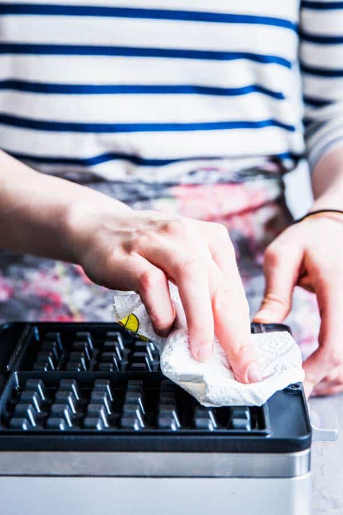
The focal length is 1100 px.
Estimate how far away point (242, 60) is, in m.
0.955
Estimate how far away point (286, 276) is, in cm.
85.0
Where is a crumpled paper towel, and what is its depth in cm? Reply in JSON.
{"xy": [218, 367], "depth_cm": 70.4}
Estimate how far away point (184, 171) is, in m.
0.981
